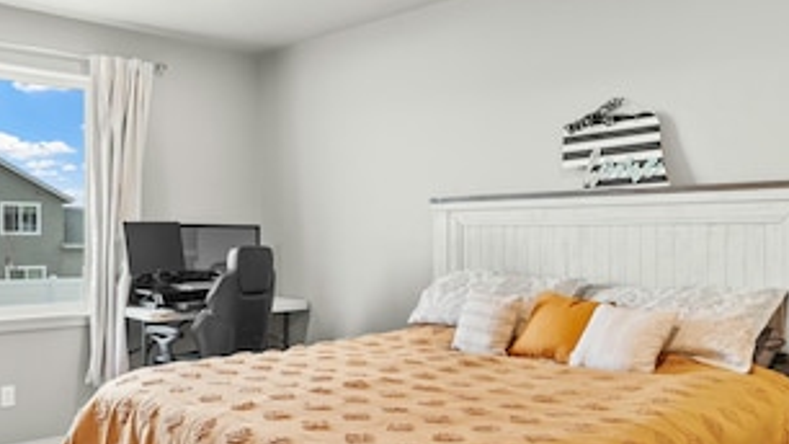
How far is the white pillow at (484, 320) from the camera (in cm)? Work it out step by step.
Opposite edges: (455, 323), (521, 323)
Physical size ≈ 29.0 cm
Size in pixels = 521 - 455 = 66 px
Focal length ≈ 760 px
Depth = focal length × physical size / size in pixels = 760 × 29.0 / 66 = 333.9 cm
